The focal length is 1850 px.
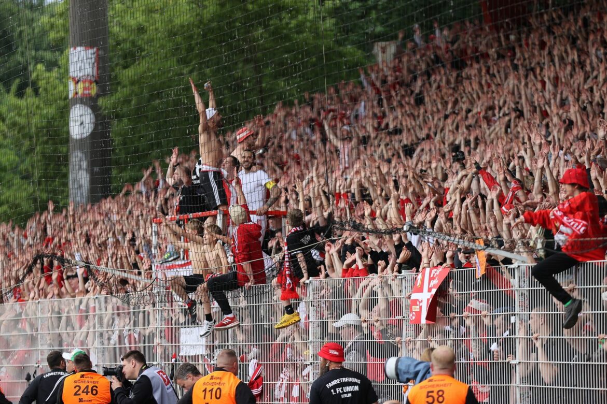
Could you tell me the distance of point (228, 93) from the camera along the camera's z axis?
3391 centimetres

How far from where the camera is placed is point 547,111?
25922mm

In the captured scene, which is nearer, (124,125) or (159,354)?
(159,354)

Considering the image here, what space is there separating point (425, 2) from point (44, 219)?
26.7ft

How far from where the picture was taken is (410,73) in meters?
32.1

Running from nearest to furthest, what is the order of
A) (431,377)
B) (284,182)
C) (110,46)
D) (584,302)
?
(431,377) < (584,302) < (284,182) < (110,46)

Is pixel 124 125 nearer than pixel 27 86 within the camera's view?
Yes

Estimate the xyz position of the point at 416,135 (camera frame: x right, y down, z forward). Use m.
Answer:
(1.80, -1.05, 29.37)

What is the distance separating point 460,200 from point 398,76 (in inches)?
420

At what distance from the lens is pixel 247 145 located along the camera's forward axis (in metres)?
28.0

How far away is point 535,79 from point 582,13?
1.48 m

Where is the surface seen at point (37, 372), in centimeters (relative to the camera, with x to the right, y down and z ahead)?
(-402, 259, 2795)

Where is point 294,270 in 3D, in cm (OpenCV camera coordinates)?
(-11, 82, 2208)

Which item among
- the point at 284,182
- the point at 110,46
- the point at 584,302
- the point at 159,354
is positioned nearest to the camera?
the point at 584,302

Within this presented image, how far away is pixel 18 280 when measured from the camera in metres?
33.0

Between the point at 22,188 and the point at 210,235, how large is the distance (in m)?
17.5

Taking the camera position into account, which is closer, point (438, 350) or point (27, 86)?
point (438, 350)

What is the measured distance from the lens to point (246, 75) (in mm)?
33781

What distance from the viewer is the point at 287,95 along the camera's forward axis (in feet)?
113

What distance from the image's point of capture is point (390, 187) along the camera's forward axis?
24453 mm

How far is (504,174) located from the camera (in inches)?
850

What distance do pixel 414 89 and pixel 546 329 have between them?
15.0 metres

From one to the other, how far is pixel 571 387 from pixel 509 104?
11.8m
